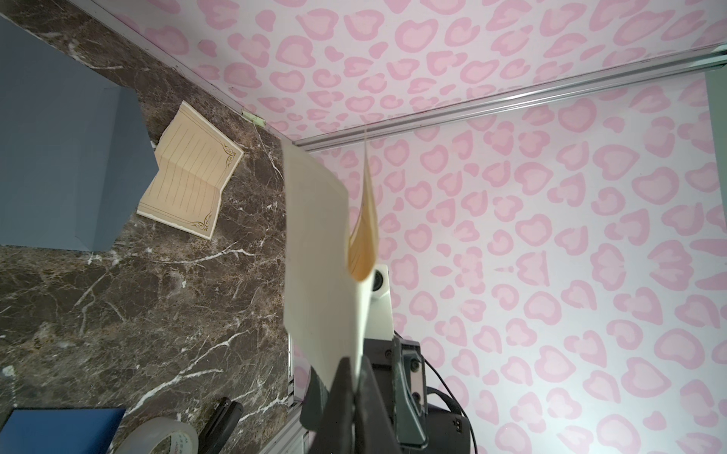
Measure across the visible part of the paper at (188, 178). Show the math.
Real size ≈ 18.1 cm
Edge pixels: (171, 225), (209, 123)
Size in the image = √((209 - 171)² + (225 - 123)²) = 109 px
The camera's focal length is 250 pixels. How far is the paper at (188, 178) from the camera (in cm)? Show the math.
Distance = focal length × real size / size in the image = 250 × 18.1 / 109 = 41.5 cm
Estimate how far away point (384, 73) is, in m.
0.52
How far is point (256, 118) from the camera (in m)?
0.63
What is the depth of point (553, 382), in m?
0.55
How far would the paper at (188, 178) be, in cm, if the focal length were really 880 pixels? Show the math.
Distance = focal length × real size / size in the image = 880 × 18.1 / 109 = 146.1 cm
